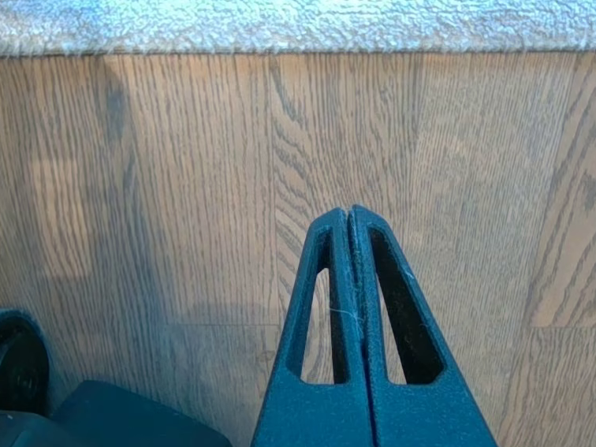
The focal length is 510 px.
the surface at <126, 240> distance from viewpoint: 0.495 metres
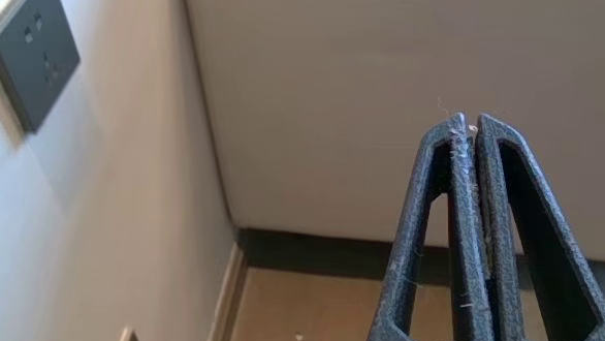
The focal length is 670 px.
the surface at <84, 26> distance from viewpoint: 0.571 metres
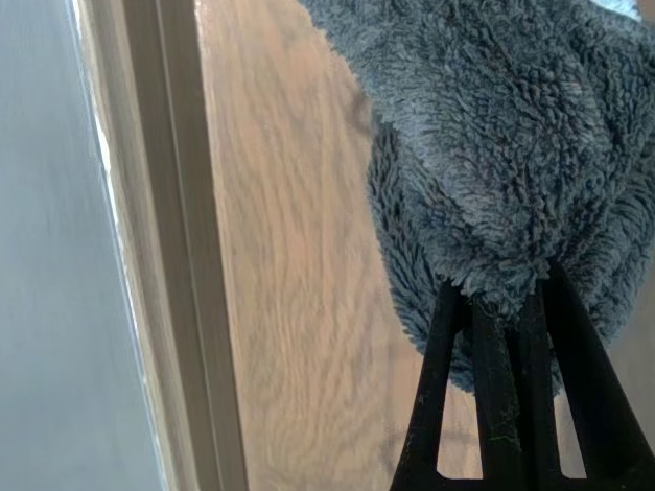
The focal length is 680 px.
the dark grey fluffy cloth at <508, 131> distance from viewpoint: 0.117 metres
